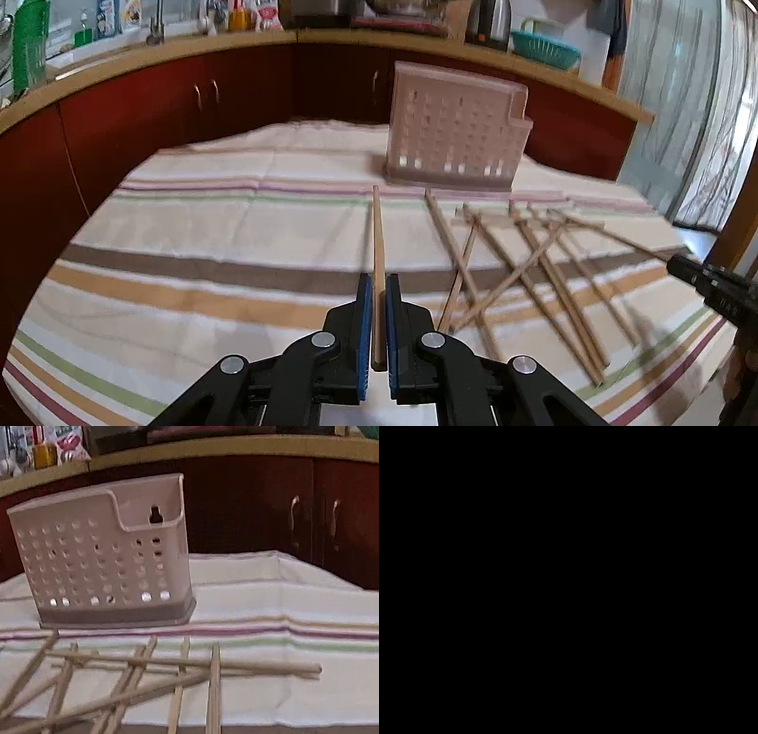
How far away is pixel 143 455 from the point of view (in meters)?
0.89

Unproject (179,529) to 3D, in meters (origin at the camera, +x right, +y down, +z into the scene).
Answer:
(-0.010, -0.048, 0.340)

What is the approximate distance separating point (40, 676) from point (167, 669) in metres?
0.12

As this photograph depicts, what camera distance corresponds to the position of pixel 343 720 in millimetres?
209

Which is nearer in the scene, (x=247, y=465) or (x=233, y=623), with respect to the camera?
(x=233, y=623)

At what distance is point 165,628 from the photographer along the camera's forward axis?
353mm

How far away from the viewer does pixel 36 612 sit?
0.44 metres

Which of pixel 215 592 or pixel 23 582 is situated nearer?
pixel 215 592

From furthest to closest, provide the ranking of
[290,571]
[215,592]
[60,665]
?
[290,571]
[215,592]
[60,665]

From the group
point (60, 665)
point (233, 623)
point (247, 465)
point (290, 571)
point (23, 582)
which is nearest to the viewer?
point (60, 665)

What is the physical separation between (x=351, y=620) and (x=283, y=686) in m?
0.13

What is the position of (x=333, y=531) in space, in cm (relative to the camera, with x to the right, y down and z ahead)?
(26.4, -10.3, 62.8)

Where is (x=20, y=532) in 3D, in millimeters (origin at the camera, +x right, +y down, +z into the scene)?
(-179, -60, 352)

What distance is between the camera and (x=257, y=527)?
74.1cm

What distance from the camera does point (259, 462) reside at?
683 millimetres

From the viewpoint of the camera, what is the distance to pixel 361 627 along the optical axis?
32.0 cm

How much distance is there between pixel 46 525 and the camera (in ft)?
1.11

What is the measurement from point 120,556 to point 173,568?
5.2 centimetres

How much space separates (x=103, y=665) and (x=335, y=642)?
211 millimetres

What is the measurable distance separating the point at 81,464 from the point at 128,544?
0.83 m

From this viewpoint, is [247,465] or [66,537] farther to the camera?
[247,465]

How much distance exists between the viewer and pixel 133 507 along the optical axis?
375mm

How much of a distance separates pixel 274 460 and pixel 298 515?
0.12 m
